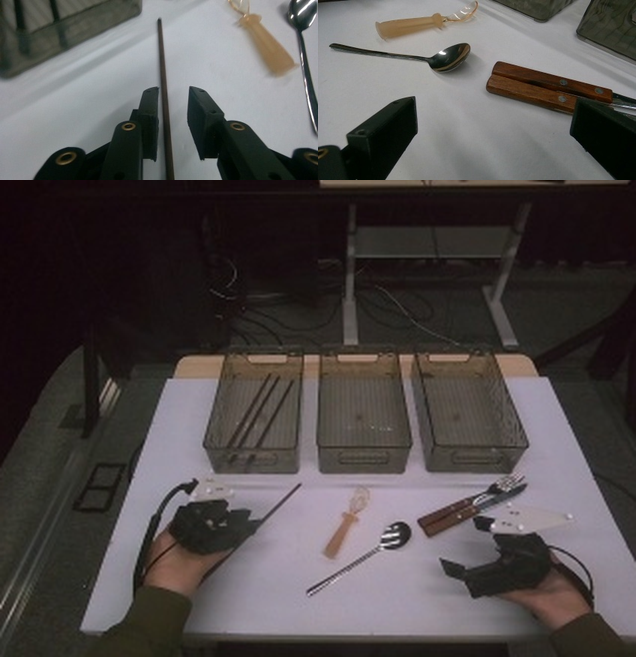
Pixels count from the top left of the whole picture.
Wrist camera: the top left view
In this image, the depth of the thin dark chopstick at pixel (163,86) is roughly fifteen centimetres.
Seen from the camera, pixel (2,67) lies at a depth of twelve centimetres.
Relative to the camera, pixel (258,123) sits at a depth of fourteen centimetres.
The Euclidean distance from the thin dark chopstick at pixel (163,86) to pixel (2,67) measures thirteen centimetres.
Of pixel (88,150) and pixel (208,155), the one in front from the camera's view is pixel (208,155).
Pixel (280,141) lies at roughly fourteen centimetres from the camera.
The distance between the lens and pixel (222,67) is sixteen centimetres.
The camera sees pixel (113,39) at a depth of seventeen centimetres.
